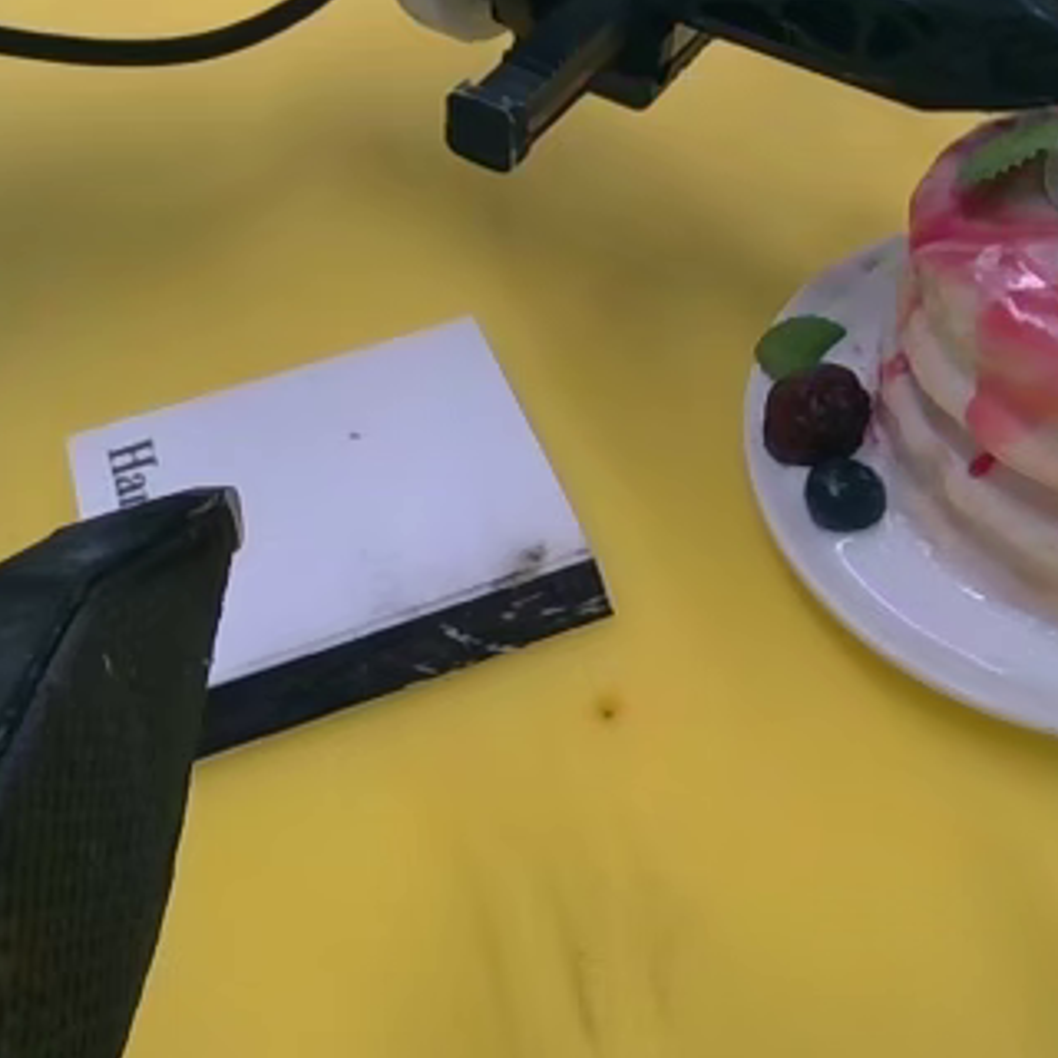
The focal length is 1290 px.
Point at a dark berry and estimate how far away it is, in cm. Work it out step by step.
Location: (818, 408)
Edges: (765, 414), (867, 414)
Size in the image = 867 - 765 = 102 px
Real size: about 1.9 cm
Depth = focal length * real size / size in the image = 1290 * 1.9 / 102 = 24.0 cm
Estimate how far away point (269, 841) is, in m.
0.20
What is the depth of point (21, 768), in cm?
6.4
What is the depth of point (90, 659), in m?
0.07
